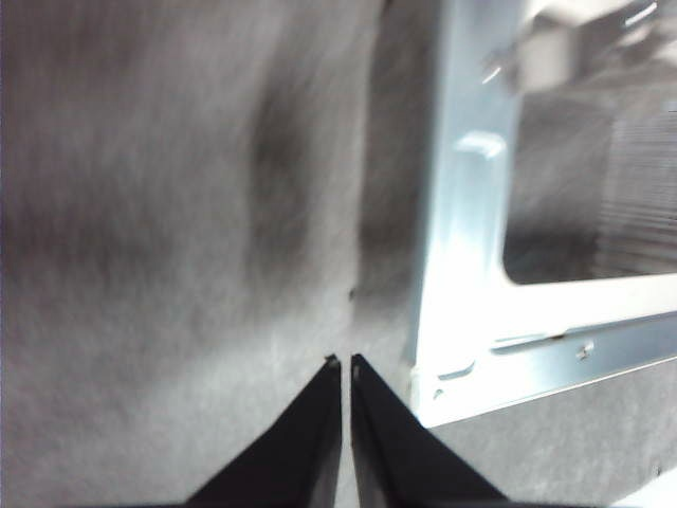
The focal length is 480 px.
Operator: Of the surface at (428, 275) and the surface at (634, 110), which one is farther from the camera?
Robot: surface at (634, 110)
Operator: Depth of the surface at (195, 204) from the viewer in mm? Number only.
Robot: 140
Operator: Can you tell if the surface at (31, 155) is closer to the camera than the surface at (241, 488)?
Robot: Nope.
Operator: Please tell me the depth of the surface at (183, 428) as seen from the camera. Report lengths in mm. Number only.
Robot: 149
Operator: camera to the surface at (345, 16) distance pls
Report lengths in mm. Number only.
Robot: 155
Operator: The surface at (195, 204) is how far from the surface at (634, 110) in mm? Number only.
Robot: 227
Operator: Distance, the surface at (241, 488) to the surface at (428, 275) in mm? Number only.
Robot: 83
